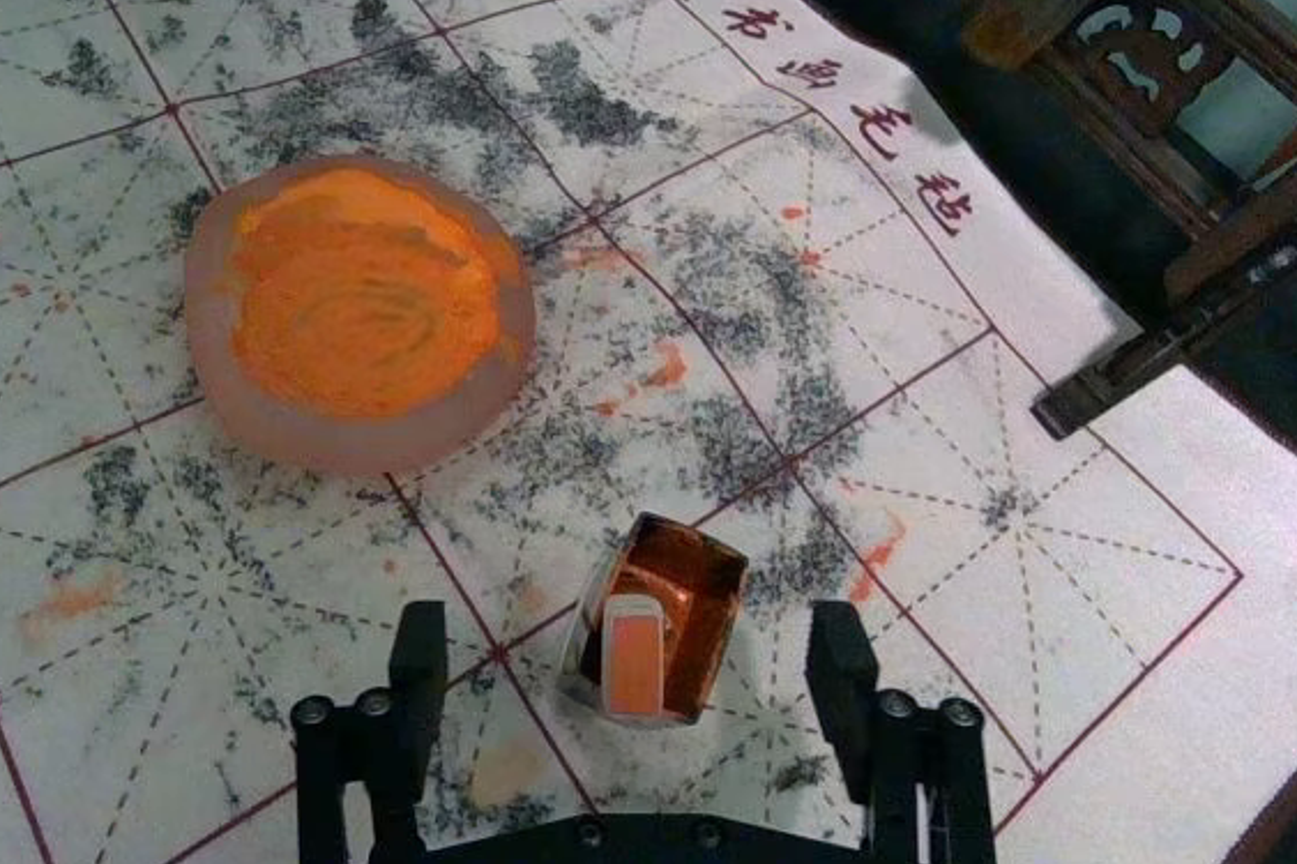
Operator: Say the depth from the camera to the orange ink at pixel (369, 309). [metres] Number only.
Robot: 0.249
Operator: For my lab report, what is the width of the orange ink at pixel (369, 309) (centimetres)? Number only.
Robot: 7.5
